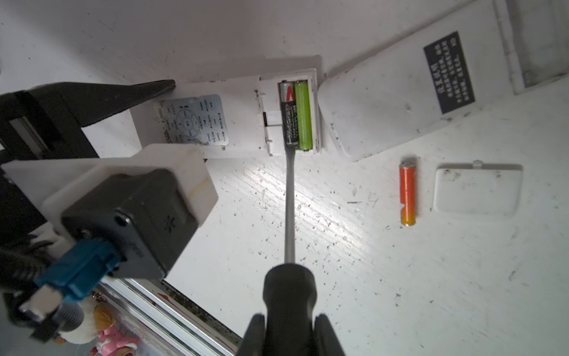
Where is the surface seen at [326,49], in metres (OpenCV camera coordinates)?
(0.028, -0.080, 0.169)

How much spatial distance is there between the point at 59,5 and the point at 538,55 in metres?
0.35

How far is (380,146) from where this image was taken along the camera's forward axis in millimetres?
167

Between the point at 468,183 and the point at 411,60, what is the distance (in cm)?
8.3

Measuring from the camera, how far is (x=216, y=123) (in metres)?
0.19

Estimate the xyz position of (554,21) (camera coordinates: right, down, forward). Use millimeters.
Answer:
(140, -76, 128)

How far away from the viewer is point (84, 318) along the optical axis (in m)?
0.32

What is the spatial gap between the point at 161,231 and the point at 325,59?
0.464 feet

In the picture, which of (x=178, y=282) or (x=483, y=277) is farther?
(x=178, y=282)

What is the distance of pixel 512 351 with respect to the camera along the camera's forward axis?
19.4cm

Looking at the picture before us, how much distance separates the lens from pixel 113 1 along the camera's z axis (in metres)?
0.21

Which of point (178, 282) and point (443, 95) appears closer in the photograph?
point (443, 95)

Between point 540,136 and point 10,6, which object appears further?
point 10,6

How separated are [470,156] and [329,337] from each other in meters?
0.15

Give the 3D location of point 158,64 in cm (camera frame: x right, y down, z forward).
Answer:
(-10.3, -8.7, 21.1)

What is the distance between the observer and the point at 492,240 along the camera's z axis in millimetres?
174

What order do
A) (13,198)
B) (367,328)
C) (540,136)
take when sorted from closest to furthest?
(13,198)
(540,136)
(367,328)

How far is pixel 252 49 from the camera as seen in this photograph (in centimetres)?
18.3

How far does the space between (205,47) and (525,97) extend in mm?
210

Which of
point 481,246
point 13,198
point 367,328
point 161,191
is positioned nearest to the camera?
point 161,191

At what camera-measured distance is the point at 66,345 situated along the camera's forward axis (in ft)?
1.37

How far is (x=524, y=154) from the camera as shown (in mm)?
152

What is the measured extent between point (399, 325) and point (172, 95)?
0.26 m
